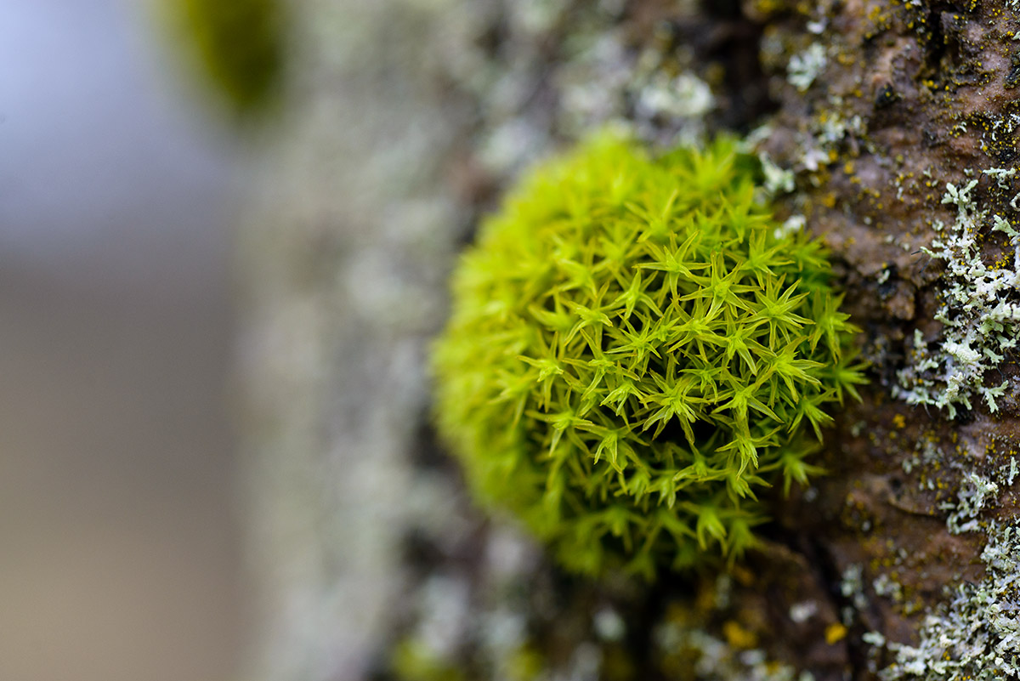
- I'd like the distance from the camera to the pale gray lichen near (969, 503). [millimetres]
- 45 millimetres
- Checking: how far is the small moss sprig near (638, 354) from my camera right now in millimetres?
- 43 millimetres
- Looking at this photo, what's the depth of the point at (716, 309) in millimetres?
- 43 millimetres
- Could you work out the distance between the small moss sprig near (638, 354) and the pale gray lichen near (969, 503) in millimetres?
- 21 millimetres
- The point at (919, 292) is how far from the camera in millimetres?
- 46 millimetres
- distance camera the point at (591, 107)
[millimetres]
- 63 millimetres
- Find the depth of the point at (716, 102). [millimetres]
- 56 millimetres
